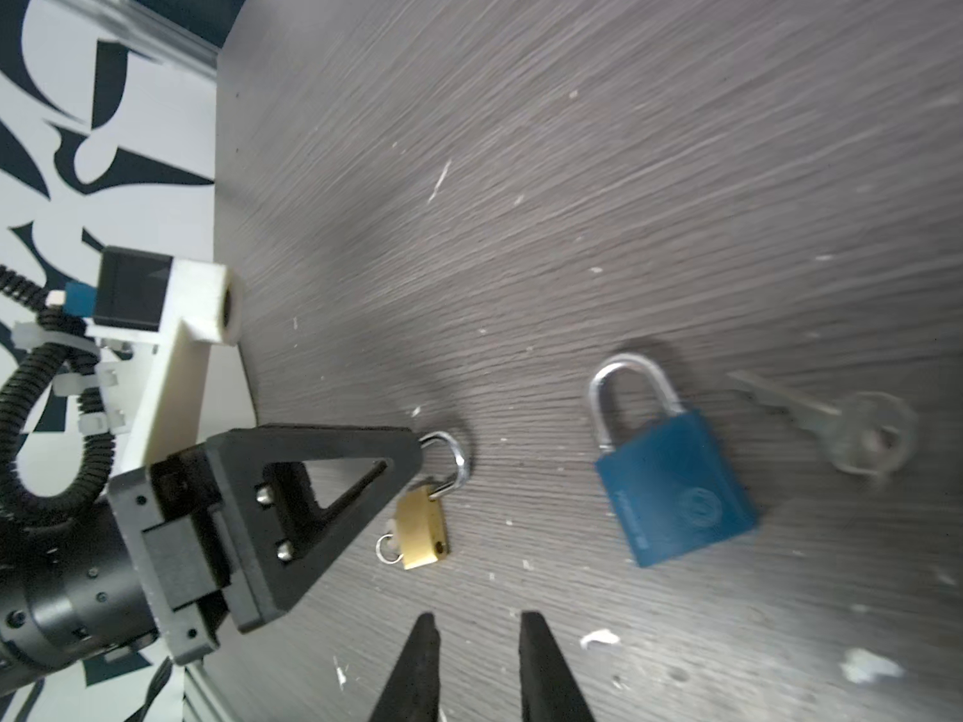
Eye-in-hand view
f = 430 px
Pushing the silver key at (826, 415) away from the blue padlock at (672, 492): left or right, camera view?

Right.

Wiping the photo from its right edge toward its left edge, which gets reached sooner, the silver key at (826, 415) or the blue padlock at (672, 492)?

The silver key.

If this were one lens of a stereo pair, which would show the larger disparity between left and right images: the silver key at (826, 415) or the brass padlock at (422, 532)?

The silver key.

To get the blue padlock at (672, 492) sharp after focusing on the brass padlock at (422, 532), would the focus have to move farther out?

No.

